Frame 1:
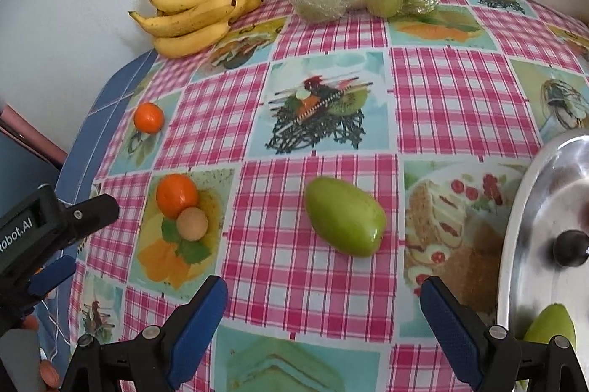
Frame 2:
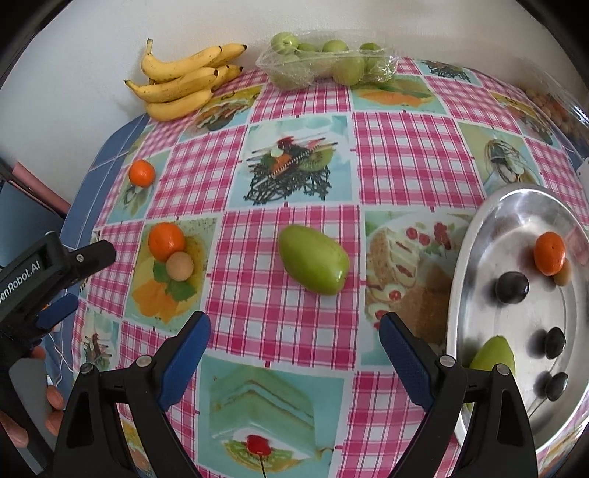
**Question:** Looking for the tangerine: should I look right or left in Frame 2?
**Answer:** Left.

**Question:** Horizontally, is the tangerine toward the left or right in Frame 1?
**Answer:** Left.

